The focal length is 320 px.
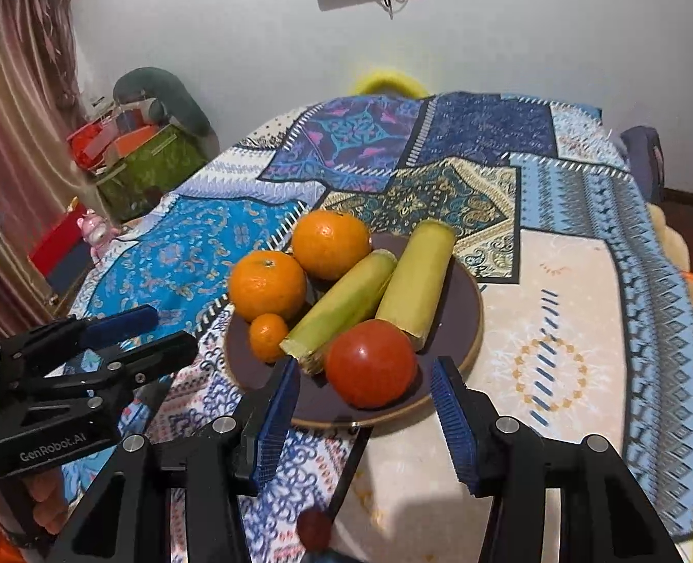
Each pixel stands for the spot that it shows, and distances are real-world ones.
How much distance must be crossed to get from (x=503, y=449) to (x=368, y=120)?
1.687ft

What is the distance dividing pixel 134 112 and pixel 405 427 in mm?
1673

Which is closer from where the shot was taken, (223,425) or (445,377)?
(223,425)

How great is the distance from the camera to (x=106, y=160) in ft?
3.595

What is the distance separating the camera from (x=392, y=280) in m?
0.217

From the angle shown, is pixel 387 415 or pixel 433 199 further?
pixel 433 199

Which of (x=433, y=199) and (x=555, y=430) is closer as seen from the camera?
(x=555, y=430)

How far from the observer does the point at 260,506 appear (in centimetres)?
15.9

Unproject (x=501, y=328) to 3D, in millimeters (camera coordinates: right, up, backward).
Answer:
(109, -33, -205)

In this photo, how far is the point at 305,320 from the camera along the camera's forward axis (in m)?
0.202

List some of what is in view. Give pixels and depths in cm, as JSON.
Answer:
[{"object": "small dark red fruit", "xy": [316, 528], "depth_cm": 13.3}, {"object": "plate", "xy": [468, 302], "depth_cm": 21.3}, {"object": "tomato", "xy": [371, 363], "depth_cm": 15.7}]

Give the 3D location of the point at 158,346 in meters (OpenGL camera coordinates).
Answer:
(-0.090, -0.030, -0.131)

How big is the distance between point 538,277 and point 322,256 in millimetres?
175

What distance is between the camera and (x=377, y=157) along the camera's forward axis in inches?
16.91

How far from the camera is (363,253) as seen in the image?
0.253m

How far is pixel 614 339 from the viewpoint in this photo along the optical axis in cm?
16.6

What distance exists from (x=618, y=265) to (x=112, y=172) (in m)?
1.710

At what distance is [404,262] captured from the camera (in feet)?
0.737
